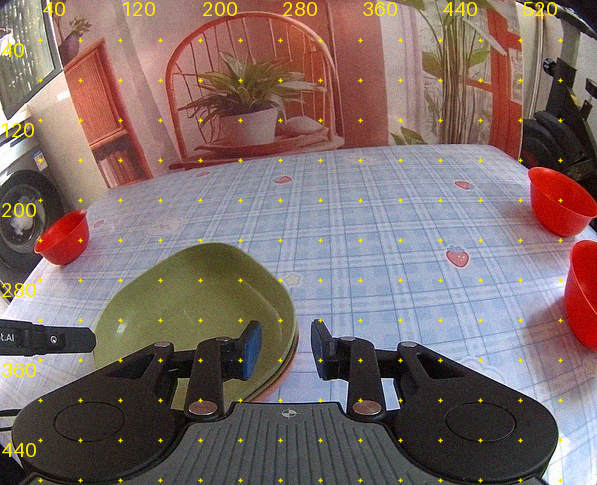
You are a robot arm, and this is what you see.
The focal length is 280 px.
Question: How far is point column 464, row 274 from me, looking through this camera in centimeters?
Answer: 22.1cm

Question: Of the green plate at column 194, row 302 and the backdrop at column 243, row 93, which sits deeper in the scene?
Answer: the backdrop

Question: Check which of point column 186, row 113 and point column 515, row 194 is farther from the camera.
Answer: point column 186, row 113

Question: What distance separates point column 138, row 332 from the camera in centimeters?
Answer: 19.1cm

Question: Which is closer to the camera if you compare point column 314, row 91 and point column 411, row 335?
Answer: point column 411, row 335

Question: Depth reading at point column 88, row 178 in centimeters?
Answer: 109.7cm

